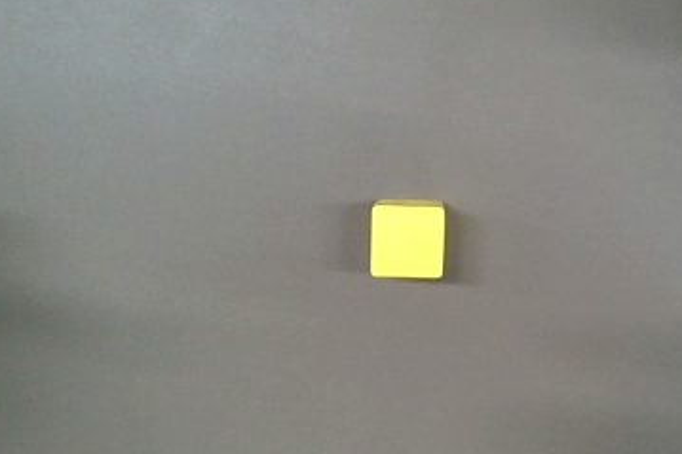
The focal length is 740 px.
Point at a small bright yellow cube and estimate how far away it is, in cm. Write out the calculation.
Pixel: (405, 228)
Opposite edges: (408, 200), (408, 278)
Size in the image = 278 - 200 = 78 px
Physical size ≈ 5.3 cm
Depth = focal length · physical size / size in the image = 740 · 5.3 / 78 = 50.3 cm
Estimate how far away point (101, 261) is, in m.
0.555
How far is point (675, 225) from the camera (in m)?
0.537
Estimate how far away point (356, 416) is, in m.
0.566
